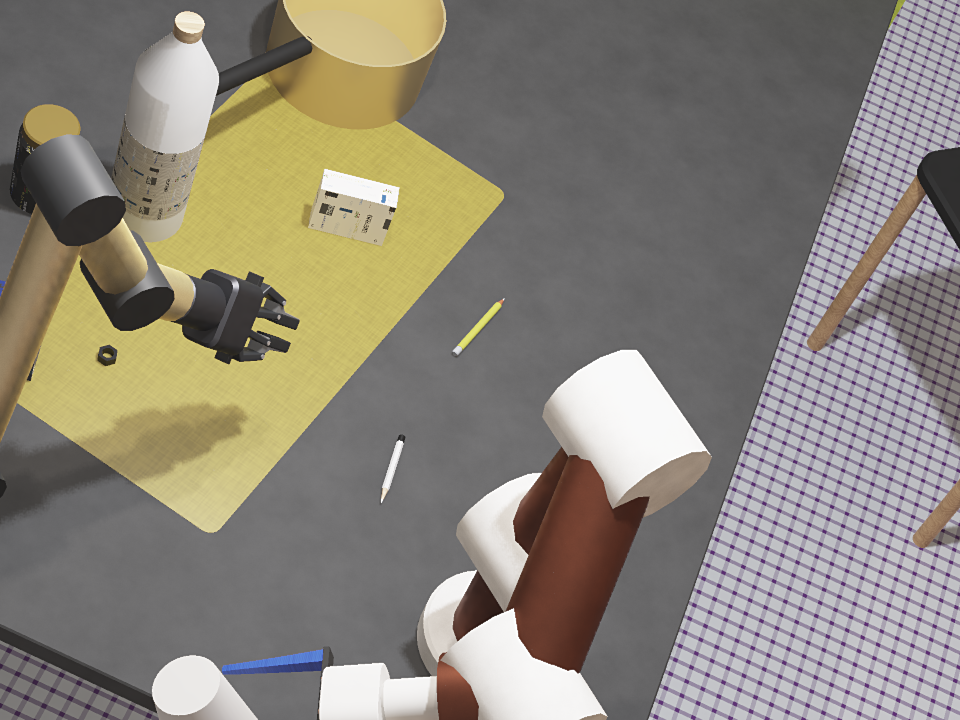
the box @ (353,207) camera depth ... 2.52 meters
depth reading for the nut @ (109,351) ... 2.38 meters
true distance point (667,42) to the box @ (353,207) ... 0.60 meters
